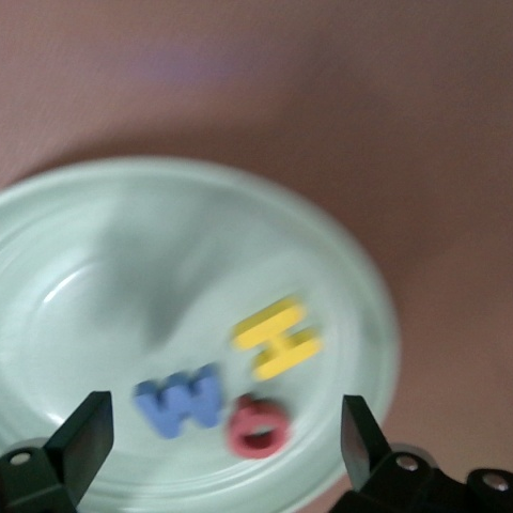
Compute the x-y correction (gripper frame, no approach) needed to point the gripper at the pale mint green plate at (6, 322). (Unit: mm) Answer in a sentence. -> Move 92 mm left and 36 mm up to align with the pale mint green plate at (6, 322).
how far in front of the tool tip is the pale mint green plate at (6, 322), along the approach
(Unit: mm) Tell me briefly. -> 9 mm in the pointing direction.
